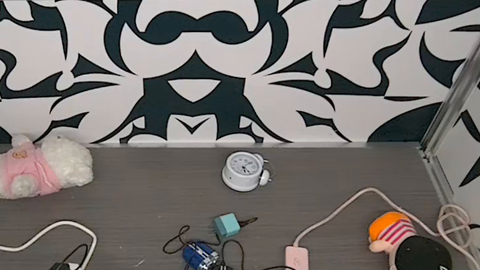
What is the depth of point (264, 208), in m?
1.116
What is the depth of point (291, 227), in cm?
106.6
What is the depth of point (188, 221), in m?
1.072
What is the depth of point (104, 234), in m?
1.033
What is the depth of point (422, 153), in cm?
124.2
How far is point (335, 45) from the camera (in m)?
1.053
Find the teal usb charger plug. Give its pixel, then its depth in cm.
(228, 224), 104.3 cm
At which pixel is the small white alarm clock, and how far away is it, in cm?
(242, 170), 112.6 cm
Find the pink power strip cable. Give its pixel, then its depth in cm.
(453, 222), 113.3 cm
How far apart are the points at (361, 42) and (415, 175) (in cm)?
36.7
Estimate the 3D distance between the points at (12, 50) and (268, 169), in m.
0.612
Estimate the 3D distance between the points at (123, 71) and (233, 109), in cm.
27.2
